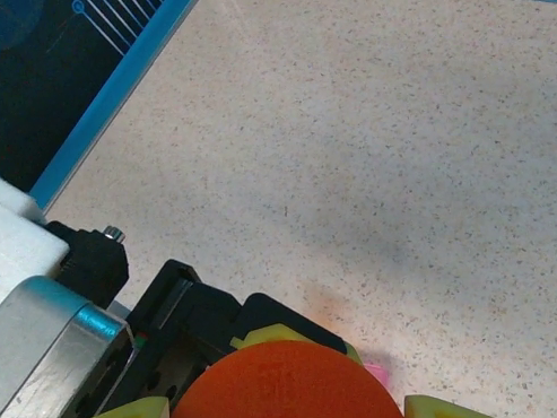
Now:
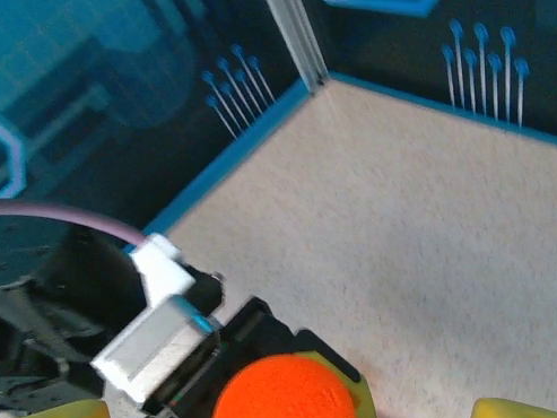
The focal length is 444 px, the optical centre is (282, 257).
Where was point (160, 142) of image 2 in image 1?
[23, 71]
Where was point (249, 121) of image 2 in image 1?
[133, 29]
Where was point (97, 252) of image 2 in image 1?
moved
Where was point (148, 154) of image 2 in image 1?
[10, 88]
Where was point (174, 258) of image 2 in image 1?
moved
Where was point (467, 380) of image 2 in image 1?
[447, 291]
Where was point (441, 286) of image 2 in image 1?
[398, 187]
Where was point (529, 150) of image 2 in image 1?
[474, 6]
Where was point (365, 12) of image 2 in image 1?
out of view
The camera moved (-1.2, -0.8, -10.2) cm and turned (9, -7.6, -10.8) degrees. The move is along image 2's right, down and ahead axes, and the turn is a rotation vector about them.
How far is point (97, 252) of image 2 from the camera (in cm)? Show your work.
Match in image 1: it moved, so can't triangulate
Depth ≈ 23.6 cm
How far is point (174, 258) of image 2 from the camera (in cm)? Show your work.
Match in image 1: it moved, so can't triangulate
Depth ≈ 19.3 cm
